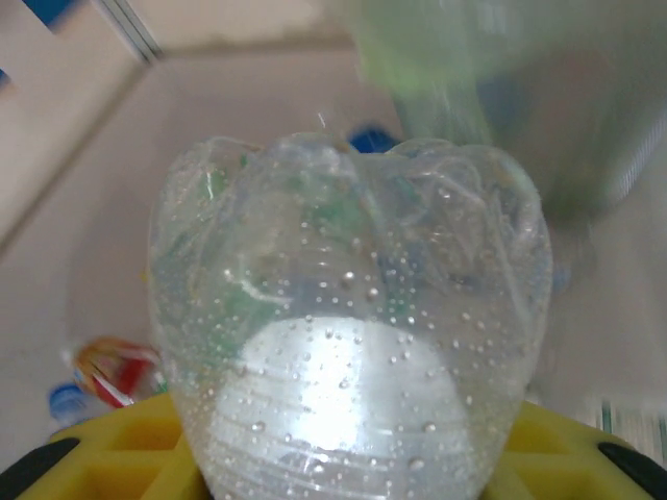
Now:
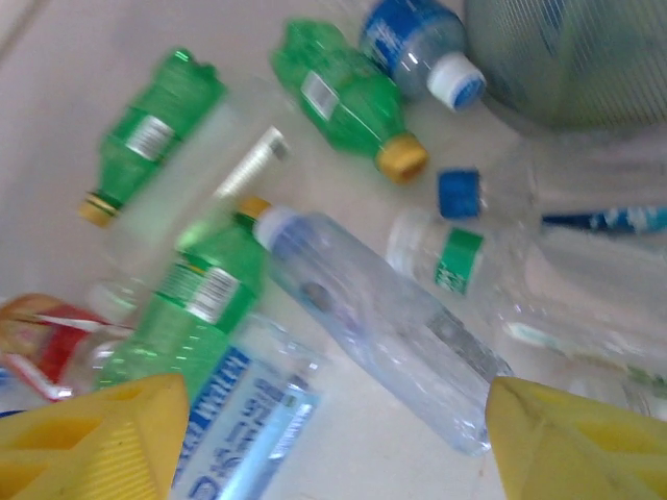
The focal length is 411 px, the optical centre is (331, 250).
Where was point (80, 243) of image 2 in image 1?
[135, 300]
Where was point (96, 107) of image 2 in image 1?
[147, 199]
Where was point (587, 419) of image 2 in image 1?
on the gripper
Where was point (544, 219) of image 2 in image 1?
[451, 279]
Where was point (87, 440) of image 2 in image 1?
on the gripper
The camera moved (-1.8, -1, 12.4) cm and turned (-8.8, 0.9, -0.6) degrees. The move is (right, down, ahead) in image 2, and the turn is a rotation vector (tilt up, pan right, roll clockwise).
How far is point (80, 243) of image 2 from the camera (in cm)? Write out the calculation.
Match in image 1: (135, 300)
Lens distortion: small
With the camera's turn undone = (135, 300) rotated by (8.8, -0.9, 0.6) degrees = (128, 235)
Shift in x = 128 - 80 = 48 px
Pixels from centre = 128 - 331 = -203 px
Depth = (focal length * move right - pixels from centre * move ahead) / shift = (411 * (-1.8) - (-203) * 12.4) / 48 = (-739.8 - (-2517.2)) / 48 = 1777.4 / 48 = 37.0 cm
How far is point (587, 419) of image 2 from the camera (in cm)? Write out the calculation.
Match in image 1: it moves with the camera, so can't triangulate
Depth: about 7.1 cm
